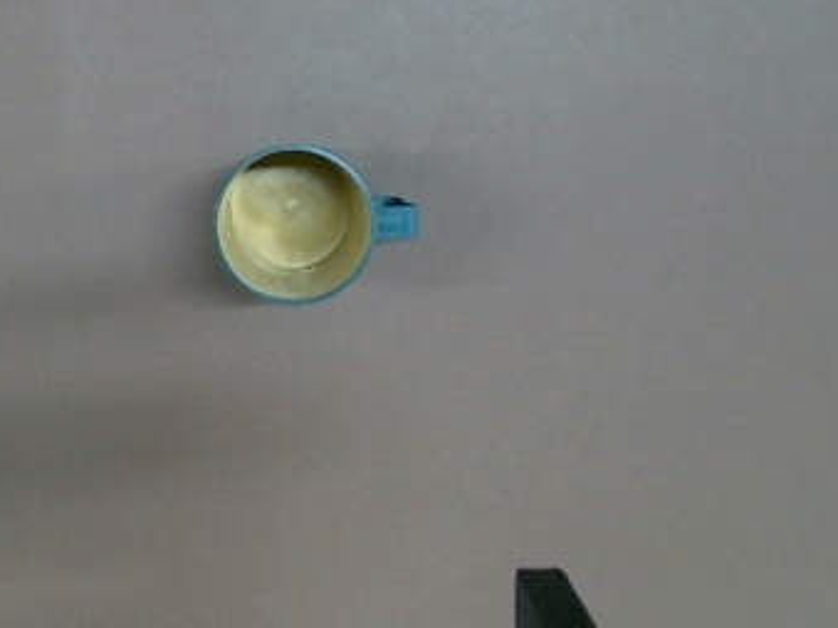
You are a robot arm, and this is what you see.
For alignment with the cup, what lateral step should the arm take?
1.6 centimetres right
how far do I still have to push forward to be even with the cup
41.2 centimetres
